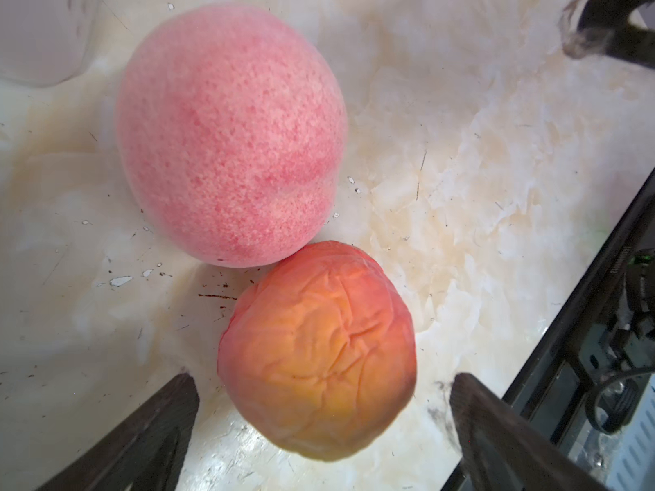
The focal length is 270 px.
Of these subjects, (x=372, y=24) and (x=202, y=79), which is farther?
(x=372, y=24)

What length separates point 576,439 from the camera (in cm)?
19.5

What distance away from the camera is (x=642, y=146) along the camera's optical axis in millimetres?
283

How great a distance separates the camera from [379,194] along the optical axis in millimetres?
171

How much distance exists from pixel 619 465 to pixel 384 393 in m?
0.251

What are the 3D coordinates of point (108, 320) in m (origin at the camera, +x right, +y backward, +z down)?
(-0.095, -0.117, 0.030)

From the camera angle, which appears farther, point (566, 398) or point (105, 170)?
point (566, 398)

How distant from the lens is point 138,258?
0.123 m

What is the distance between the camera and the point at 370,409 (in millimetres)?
84

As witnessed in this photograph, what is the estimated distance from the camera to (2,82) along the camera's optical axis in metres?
0.110

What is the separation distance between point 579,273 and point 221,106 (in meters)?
0.285

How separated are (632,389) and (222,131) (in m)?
0.312

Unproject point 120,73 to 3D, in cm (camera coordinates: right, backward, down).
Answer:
(-9.9, -12.6, -7.7)

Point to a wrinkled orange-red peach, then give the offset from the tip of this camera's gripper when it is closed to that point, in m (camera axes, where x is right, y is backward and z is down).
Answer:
(320, 352), offset (0.001, 0.015, -0.018)

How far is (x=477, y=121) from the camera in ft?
0.682

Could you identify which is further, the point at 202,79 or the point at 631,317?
the point at 631,317

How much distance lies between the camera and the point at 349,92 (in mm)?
171

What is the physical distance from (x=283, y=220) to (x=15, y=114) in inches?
5.15
